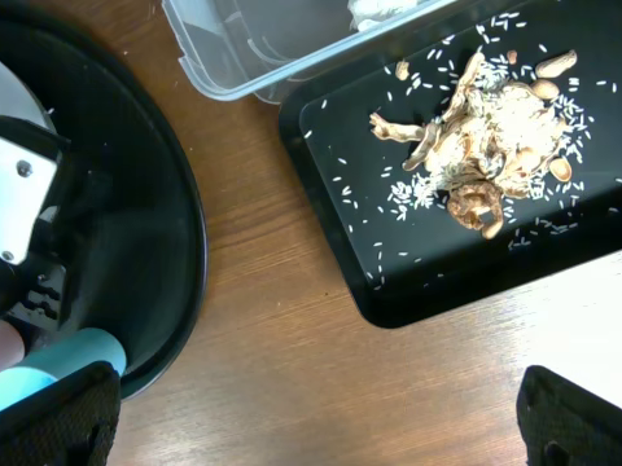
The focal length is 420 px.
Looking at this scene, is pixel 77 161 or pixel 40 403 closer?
pixel 40 403

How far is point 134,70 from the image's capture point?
32.2 cm

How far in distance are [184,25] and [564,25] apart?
249mm

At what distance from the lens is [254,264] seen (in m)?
0.36

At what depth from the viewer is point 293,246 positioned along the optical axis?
13.70 inches

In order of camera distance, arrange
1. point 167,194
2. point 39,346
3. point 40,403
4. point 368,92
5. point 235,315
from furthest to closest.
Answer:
point 39,346 > point 235,315 > point 167,194 > point 368,92 > point 40,403

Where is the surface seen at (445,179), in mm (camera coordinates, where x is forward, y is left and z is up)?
(315, -101, 40)

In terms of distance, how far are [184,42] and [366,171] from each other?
0.16m

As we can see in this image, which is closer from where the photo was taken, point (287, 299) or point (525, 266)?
point (525, 266)

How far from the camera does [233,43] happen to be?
297mm

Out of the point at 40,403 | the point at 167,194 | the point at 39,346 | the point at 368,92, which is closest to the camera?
the point at 40,403

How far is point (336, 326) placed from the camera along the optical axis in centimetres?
36.4

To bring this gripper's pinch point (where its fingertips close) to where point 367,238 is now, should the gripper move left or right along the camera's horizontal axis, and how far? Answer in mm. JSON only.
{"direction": "right", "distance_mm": 44}

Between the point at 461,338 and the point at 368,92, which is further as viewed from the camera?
the point at 461,338

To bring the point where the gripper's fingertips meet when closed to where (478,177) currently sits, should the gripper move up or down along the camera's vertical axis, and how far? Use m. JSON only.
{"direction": "up", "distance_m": 0.075}

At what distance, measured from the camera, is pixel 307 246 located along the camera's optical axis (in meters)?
0.35

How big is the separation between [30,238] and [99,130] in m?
0.12

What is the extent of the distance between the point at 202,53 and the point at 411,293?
23.3 cm

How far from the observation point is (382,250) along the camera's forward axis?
0.34m

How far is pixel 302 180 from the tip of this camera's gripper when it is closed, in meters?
0.23

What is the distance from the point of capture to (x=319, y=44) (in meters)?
0.30

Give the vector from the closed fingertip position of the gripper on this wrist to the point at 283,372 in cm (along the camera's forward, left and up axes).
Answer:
(28.7, 2.6, -9.2)

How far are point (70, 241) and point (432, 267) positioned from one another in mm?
267

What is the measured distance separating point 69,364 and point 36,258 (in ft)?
0.37

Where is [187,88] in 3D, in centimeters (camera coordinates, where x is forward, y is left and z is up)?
(32.2, 9.4, 11.1)

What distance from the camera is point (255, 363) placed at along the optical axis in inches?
15.06

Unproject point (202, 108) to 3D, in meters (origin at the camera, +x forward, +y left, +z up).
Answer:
(0.325, 0.083, 0.096)
